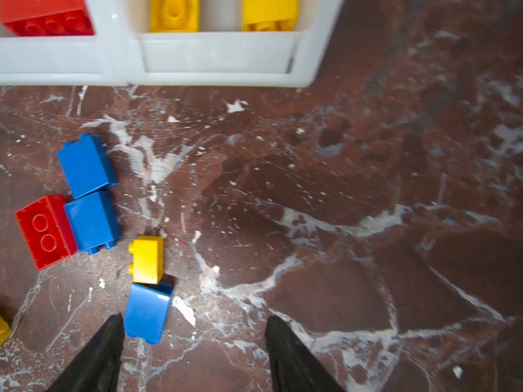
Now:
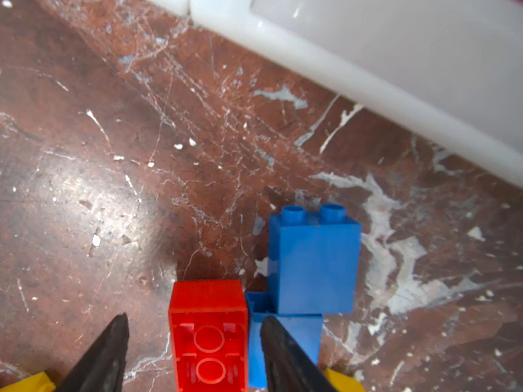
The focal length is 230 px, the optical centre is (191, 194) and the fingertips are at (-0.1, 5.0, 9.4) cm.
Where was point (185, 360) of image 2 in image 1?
[33, 240]
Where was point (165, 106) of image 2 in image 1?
[7, 125]
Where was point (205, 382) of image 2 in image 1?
[47, 251]
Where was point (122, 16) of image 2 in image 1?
out of view
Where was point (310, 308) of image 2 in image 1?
[88, 189]
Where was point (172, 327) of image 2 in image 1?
[20, 221]
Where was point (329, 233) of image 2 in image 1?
[78, 145]
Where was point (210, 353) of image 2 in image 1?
[44, 232]
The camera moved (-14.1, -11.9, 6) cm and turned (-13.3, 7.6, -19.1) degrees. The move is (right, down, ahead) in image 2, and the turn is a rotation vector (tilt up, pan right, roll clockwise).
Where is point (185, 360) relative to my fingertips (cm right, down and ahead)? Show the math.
Same point in image 1: (33, 240)
Lens distortion: small
With the camera's turn undone = (33, 240) rotated by (13.3, -7.6, 19.1) degrees = (-16, 123)
Shift in y = 123 - 360 = -237 px
Pixels from centre = 123 - 194 = -71 px
Depth = (focal length * move down - pixels from centre * move ahead) / shift = (230 * (-11.9) - (-71) * 6) / (-237) = (-2737 - (-426)) / (-237) = -2311 / (-237) = 9.8 cm
Right of the camera: about -0.3 cm
Down from the camera: about 6.6 cm
From the fingertips = (right, down, depth) - fingertips = (-0.3, 6.6, 9.8) - (-0.1, 5.0, 9.4) = (-0.2, 1.6, 0.4) cm
Between the fingers? maybe
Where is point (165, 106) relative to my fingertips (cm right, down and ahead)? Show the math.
Same point in image 1: (7, 125)
Lens distortion: small
With the camera's turn undone = (7, 125) rotated by (13.3, -7.6, 19.1) degrees = (-29, -36)
Shift in x = -29 - 165 = -194 px
Pixels from centre = -29 - 191 = -220 px
Depth = (focal length * move right - pixels from centre * move ahead) / shift = (230 * (-14.1) - (-220) * 6) / (-194) = (-3243 - (-1320)) / (-194) = -1923 / (-194) = 9.9 cm
Right of the camera: about -1.1 cm
Down from the camera: about -3.6 cm
From the fingertips = (right, down, depth) - fingertips = (-1.1, -3.6, 9.9) - (-0.1, 5.0, 9.4) = (-1.0, -8.6, 0.5) cm
Between the fingers? no
